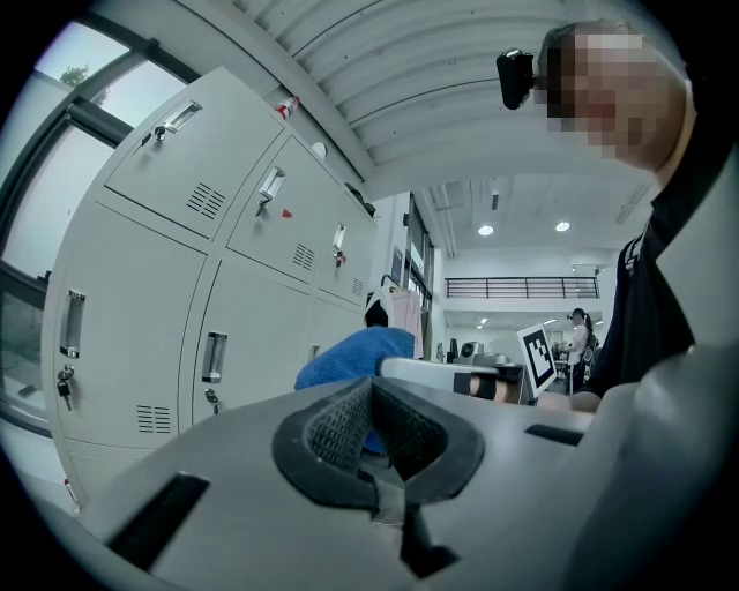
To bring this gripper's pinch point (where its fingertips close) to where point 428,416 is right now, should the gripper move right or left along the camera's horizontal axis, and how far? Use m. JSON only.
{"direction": "right", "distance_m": 0.018}

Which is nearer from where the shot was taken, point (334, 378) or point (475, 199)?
point (334, 378)

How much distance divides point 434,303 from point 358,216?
440.1 cm

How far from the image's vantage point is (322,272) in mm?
563

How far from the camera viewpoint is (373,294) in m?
1.308

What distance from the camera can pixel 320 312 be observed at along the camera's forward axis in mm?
555

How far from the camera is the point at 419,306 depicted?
1.431m

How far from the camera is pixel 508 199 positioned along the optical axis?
10.881 feet

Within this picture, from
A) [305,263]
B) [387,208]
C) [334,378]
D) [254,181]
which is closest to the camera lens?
[334,378]

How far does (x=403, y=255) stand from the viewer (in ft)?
7.667

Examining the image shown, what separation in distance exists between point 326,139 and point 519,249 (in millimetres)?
5643

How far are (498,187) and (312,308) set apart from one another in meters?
4.820

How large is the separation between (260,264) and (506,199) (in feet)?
17.064

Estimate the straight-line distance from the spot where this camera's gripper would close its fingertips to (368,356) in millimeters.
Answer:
32

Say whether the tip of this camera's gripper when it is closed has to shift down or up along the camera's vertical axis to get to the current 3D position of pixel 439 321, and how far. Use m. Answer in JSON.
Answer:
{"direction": "down", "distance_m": 0.718}

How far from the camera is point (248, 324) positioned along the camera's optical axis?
0.356 m

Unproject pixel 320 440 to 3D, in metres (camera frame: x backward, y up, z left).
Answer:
(-0.061, -0.063, 0.021)

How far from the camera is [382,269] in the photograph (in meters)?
1.824

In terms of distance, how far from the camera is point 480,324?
490.7 cm

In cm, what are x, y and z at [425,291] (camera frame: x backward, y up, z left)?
(-419.7, 6.6, -137.0)

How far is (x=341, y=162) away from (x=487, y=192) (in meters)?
3.967

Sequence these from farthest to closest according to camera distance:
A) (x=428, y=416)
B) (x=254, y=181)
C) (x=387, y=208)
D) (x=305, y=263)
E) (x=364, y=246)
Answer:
(x=387, y=208), (x=364, y=246), (x=305, y=263), (x=254, y=181), (x=428, y=416)

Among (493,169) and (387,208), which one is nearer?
(493,169)

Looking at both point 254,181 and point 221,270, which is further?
point 254,181

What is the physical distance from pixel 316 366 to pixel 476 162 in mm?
1689

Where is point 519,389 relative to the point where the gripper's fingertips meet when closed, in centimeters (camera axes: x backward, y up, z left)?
(-0.1, -2.8, -11.9)

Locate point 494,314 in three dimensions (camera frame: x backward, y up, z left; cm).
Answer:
(-427.9, -57.5, -349.8)
